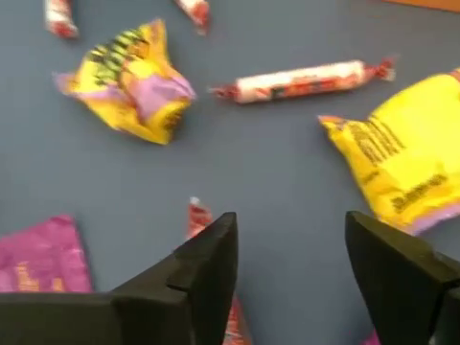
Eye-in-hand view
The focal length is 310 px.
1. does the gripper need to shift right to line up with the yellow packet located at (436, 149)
Yes.
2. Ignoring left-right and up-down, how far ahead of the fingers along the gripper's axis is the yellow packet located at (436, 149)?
Roughly 2.5 cm.
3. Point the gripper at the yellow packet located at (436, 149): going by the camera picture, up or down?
Up.
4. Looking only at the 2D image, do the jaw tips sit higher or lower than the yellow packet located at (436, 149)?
Lower.
